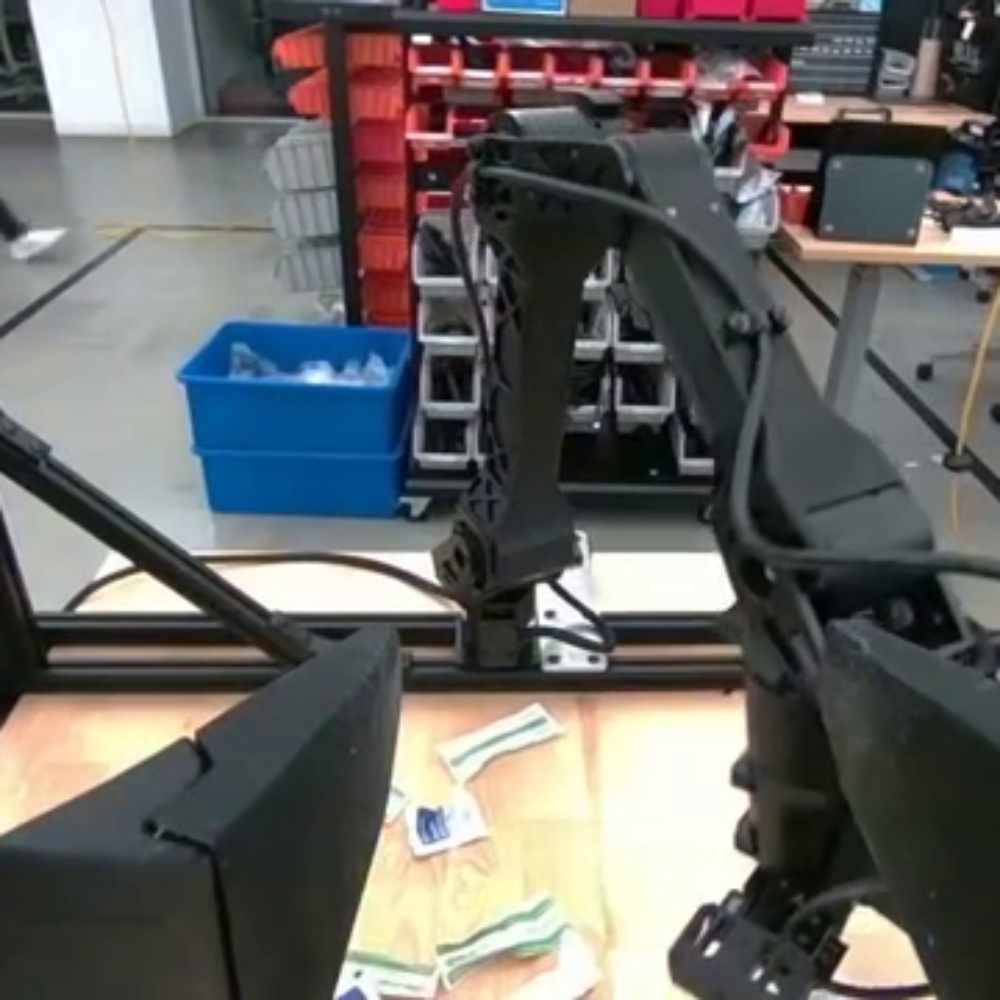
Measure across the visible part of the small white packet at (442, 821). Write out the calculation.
True size ≈ 4.7 cm
Opposite edges: (409, 833), (477, 810)
Apparent size = √((477 − 409)² + (833 − 810)²) = 72 px
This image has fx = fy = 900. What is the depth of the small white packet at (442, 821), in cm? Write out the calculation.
Depth = focal length × true size / apparent size = 900 × 4.7 / 72 = 58.8 cm
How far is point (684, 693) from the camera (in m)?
0.694
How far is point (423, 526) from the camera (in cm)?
244.7
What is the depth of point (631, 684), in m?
0.693
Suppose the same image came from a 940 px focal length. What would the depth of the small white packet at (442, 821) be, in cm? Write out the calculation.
Depth = focal length × true size / apparent size = 940 × 4.7 / 72 = 61.4 cm
